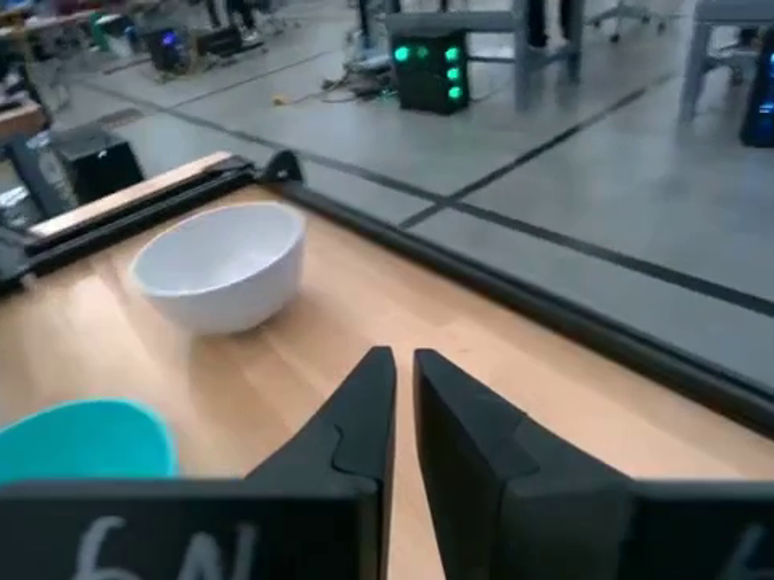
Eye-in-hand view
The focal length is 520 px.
depth at the top white bowl near [218, 268] (centimetres) = 52.9
the top white bowl near [218, 268] width (real) (centimetres) = 15.1
the teal bowl near [95, 437] distance to camera (centimetres) = 31.0
